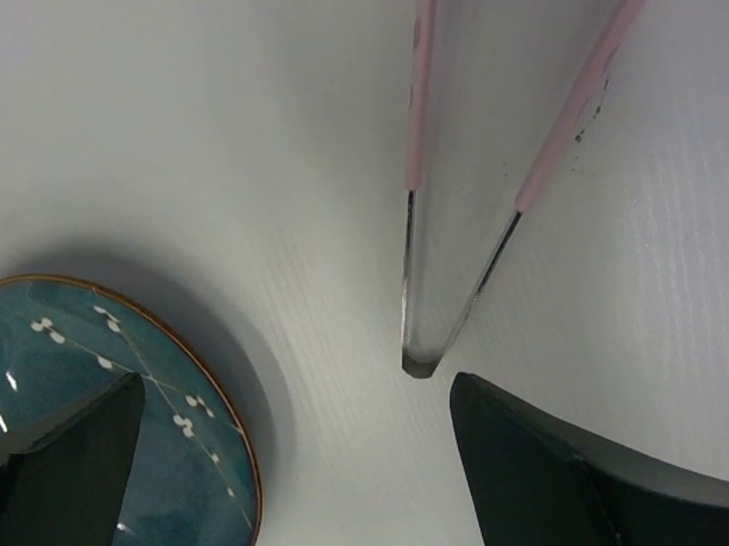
State the lateral offset of the round teal plate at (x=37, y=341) with respect to the gripper tips. A rough figure will do.
=> left: 15 centimeters
Robot self-check: advance 14 centimeters in gripper direction; still short of the round teal plate?
=> no
